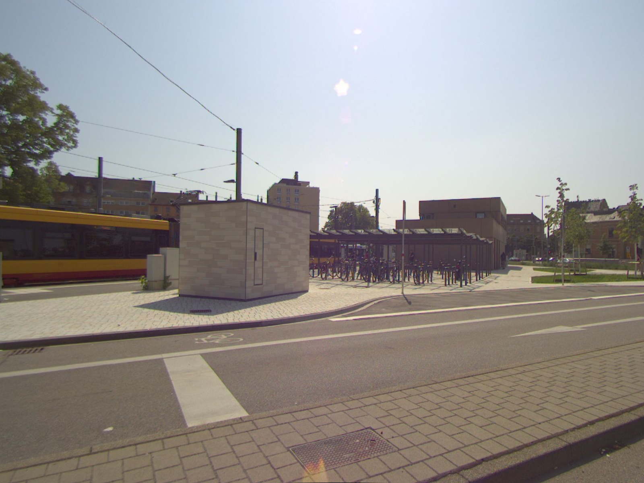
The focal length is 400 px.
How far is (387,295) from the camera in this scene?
12.6 m

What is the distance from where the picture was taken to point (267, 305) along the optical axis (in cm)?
994

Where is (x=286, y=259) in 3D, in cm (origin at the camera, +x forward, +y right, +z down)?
(1369, -120, 60)

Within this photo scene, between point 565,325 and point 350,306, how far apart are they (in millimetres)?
4903

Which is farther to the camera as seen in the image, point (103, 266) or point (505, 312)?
point (103, 266)

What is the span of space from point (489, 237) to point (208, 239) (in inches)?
1154

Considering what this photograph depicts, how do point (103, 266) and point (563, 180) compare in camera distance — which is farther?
point (563, 180)

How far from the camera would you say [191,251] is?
1258 centimetres

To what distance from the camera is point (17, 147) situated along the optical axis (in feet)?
131

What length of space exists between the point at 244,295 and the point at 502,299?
7.76 meters

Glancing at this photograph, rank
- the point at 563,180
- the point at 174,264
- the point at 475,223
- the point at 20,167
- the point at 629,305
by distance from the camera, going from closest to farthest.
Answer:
the point at 629,305 → the point at 174,264 → the point at 563,180 → the point at 475,223 → the point at 20,167

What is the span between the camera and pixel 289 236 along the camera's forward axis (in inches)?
545

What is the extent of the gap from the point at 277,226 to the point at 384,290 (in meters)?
4.34

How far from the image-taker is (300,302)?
10.6 metres

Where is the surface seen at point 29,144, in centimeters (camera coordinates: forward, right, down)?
(4112, -2938, -935)

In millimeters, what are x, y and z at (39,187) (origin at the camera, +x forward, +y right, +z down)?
(40911, -28292, -5201)

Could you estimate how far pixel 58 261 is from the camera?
1823 centimetres

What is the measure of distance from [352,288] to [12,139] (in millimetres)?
41380

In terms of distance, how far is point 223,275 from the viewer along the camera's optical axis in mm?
11968

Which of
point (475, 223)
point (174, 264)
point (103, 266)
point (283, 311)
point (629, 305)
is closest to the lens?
point (283, 311)

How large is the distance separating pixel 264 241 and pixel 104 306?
4656 mm

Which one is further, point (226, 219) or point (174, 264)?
point (174, 264)

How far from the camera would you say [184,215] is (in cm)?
1275
